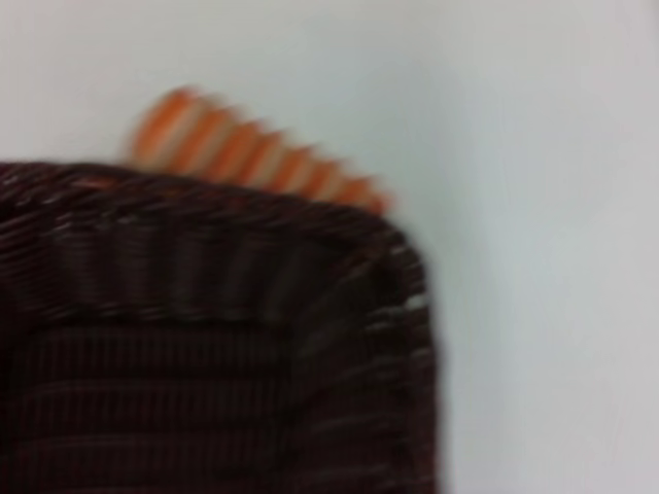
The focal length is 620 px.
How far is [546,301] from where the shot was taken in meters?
0.374

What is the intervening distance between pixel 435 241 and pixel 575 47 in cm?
17.2

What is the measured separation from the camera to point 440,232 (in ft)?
1.225

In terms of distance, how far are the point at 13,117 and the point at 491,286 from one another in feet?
0.915

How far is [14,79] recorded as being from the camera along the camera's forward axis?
0.336 m

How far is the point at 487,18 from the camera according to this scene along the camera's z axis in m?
0.408

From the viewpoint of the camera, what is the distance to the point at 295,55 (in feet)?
1.219

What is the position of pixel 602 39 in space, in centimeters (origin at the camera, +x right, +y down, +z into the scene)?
(18.2, -14.3, 43.0)

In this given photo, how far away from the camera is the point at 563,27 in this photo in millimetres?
423

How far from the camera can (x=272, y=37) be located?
371 mm

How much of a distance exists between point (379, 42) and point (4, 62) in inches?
8.40

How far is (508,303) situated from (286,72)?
18.8 cm

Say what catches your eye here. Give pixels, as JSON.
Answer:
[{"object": "bread", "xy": [258, 154]}]

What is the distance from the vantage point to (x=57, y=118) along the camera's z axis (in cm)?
33.4

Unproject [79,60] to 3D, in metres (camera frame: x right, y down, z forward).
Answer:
(-0.141, -0.104, 0.346)
